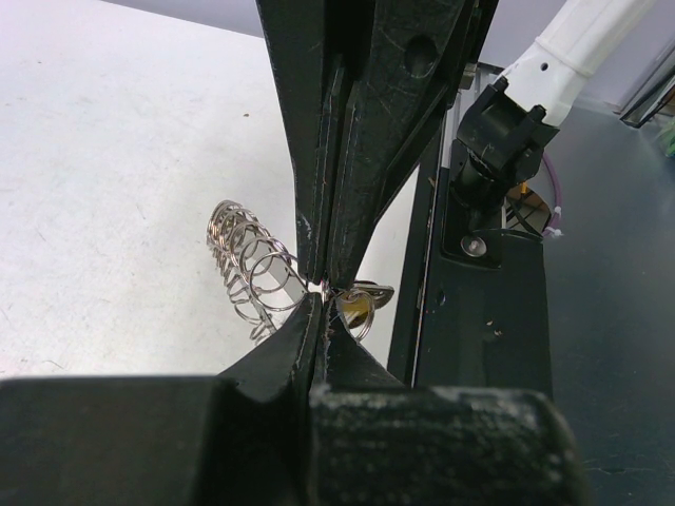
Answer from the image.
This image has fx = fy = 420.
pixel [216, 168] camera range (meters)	0.506
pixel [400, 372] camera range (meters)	0.397
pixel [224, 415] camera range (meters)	0.038
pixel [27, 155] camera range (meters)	0.484
